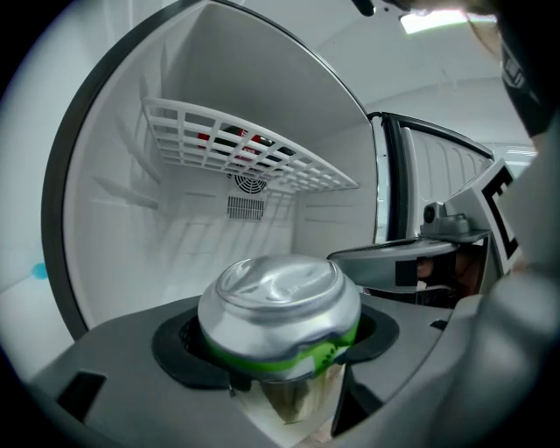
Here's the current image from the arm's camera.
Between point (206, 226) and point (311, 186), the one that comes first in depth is point (206, 226).
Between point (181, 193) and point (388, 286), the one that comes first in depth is point (388, 286).
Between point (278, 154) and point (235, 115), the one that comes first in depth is point (278, 154).
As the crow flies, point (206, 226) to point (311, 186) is 9.9 in.
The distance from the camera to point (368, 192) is 9.6 in.
